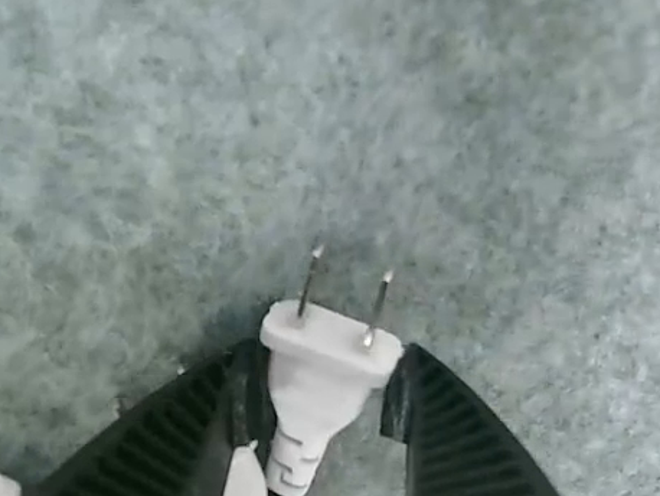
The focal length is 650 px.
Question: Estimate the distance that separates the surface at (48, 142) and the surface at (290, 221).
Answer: About 4 centimetres

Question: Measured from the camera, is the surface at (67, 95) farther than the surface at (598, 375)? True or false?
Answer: False

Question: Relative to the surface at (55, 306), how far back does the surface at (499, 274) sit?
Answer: About 3 centimetres

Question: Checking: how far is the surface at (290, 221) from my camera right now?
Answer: About 11 centimetres

